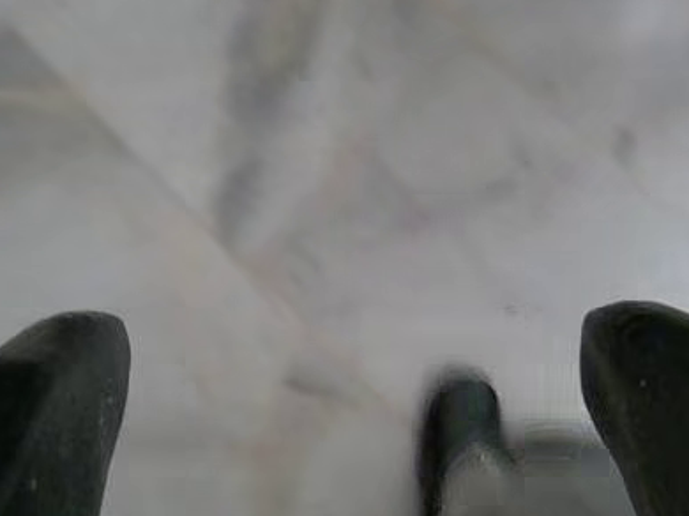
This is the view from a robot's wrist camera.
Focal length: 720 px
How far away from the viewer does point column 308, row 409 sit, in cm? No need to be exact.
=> 63 cm.
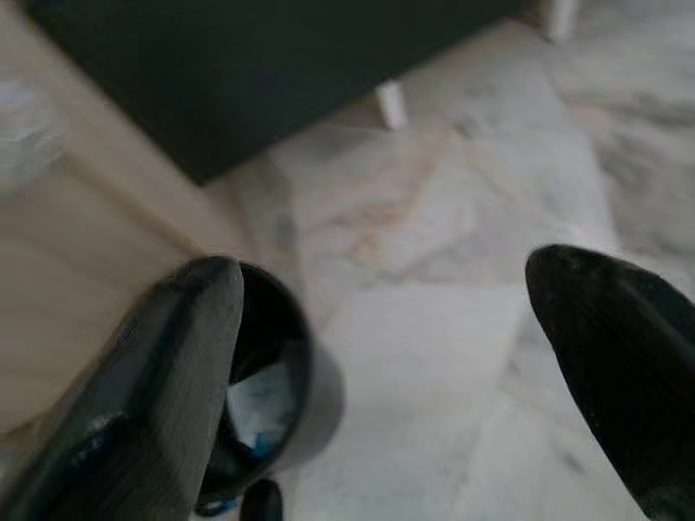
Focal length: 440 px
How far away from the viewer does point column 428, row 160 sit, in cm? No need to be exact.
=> 90 cm.
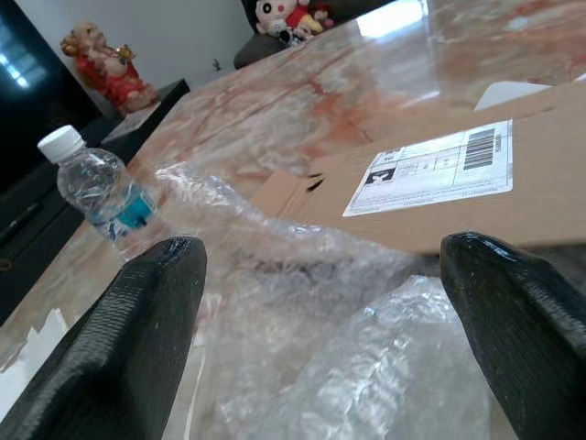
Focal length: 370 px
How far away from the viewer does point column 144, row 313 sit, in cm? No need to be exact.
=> 6 cm.
